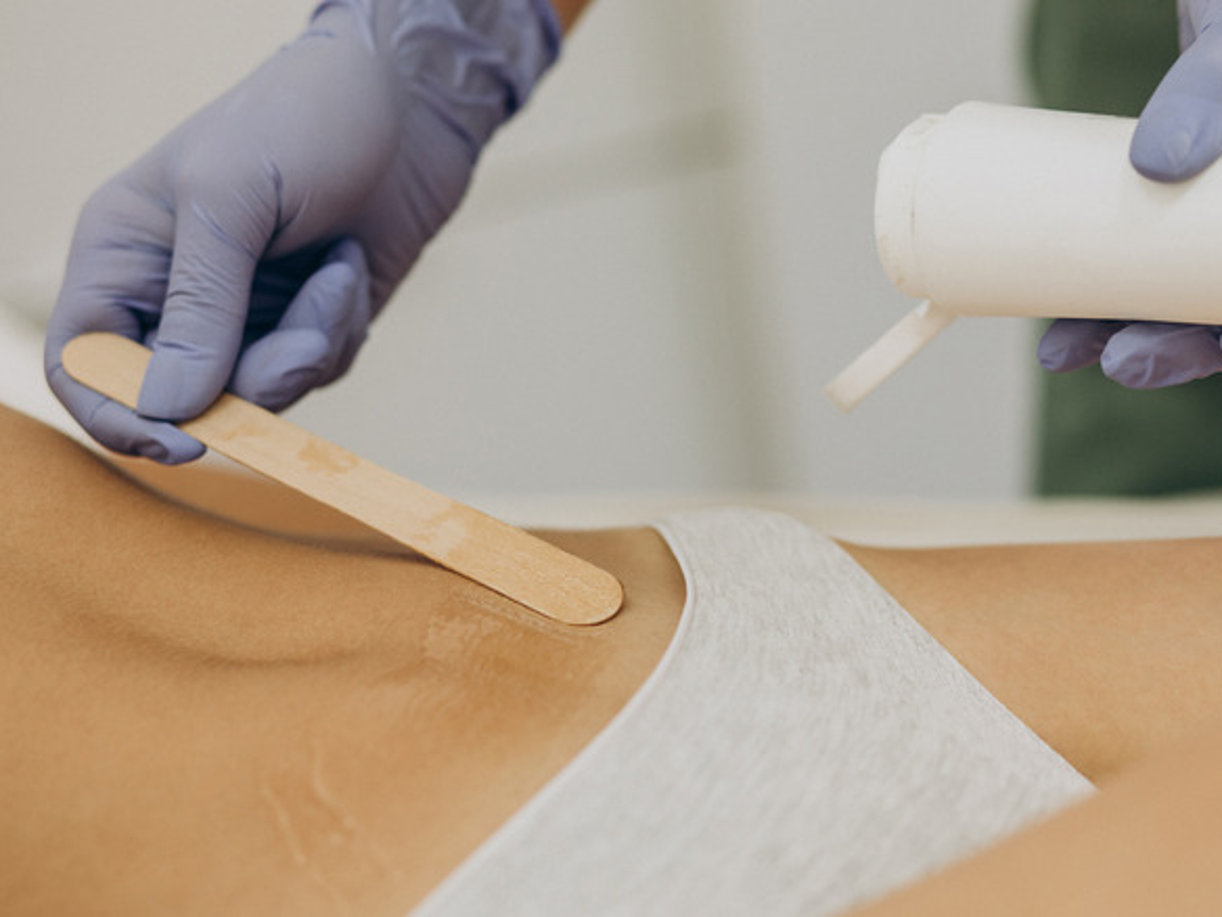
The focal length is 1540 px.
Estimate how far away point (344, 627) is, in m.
0.34
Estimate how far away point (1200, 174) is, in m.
0.34
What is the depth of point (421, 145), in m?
0.50
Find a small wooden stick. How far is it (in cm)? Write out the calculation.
Pixel: (371, 495)
Edges: (65, 348), (614, 612)
Size in the image = sqrt((614 - 65)**2 + (612 - 348)**2) = 609 px
True size ~ 14.3 cm
Depth = focal length * true size / size in the image = 1540 * 14.3 / 609 = 36.2 cm
